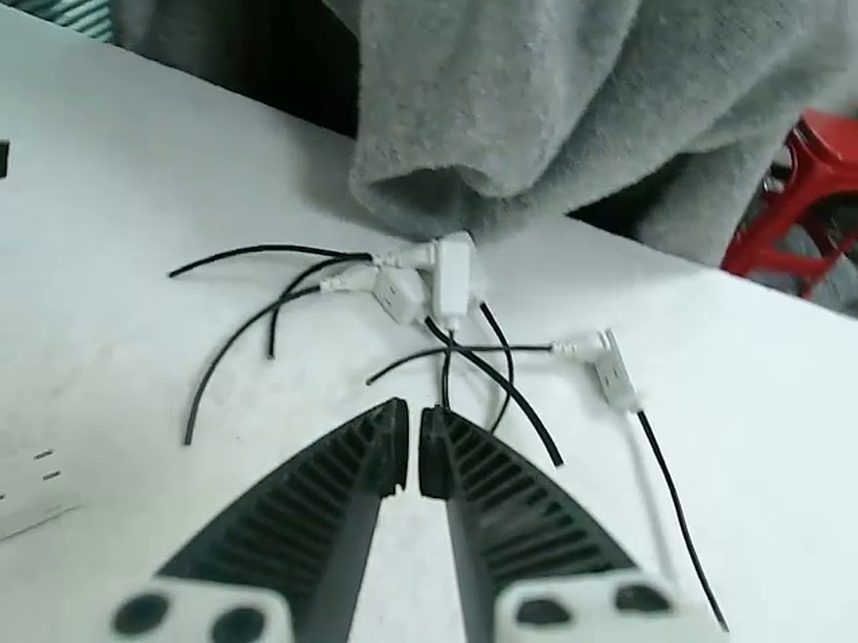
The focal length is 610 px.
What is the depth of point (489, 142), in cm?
32.7
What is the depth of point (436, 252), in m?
0.376
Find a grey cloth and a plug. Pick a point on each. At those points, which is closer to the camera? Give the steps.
Grey cloth: at (511, 113), depth ~ 31.3 cm
Plug: at (400, 288), depth ~ 38.1 cm
Comparison: 31.3 < 38.1
Closer to the camera: grey cloth
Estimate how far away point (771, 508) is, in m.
0.373
